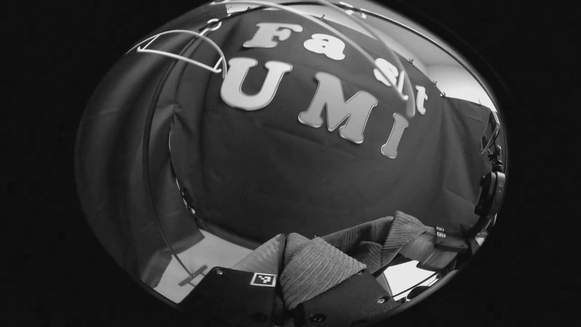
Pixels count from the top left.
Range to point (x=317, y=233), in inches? 35 inches
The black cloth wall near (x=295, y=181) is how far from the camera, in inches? 30 inches
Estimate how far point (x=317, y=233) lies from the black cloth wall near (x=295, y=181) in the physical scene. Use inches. 19 inches
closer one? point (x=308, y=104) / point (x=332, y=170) point (x=308, y=104)
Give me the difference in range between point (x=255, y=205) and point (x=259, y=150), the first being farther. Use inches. 5 inches
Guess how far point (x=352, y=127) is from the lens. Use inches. 25 inches
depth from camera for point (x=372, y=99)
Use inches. 23 inches
